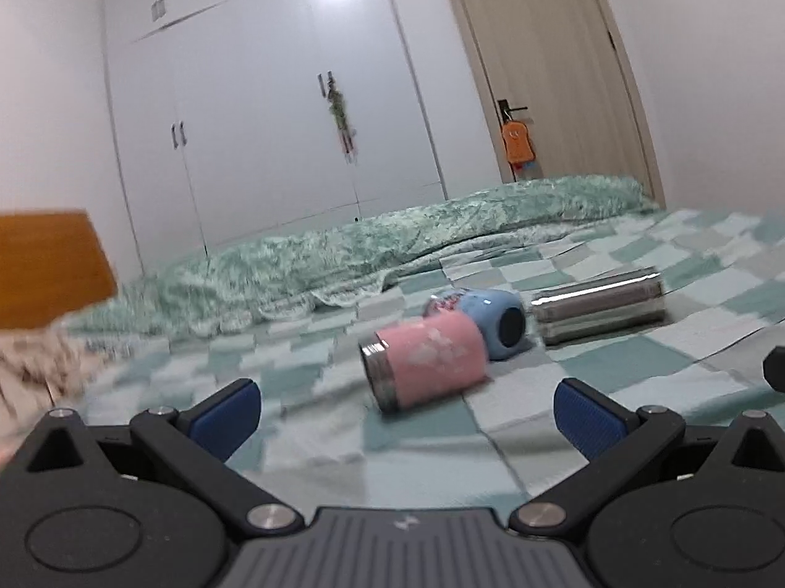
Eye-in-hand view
**Question:** Length of the pink cup located at column 415, row 362?
(1) 12.0 centimetres
(2) 33.2 centimetres
(3) 16.9 centimetres
(4) 23.6 centimetres
**Answer:** 1

**Question:** Am I right that the pink cup located at column 415, row 362 is wider than 10 centimetres?
(1) No
(2) Yes
**Answer:** 1

**Question:** Say the depth of the blue cup located at column 497, row 312.
(1) 51.2 centimetres
(2) 24.7 centimetres
(3) 106.0 centimetres
(4) 219.3 centimetres
**Answer:** 1

